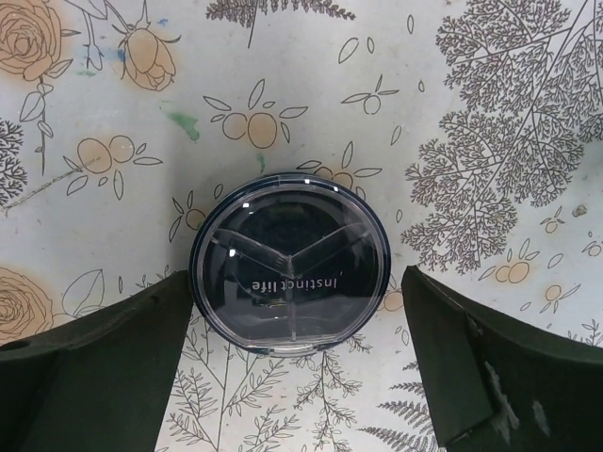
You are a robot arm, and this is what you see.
[request] Tell the distance of the fingers tips to the lid @ (292, 259). Use millimetres.
[reply] The fingertips are 14 millimetres from the lid @ (292, 259).
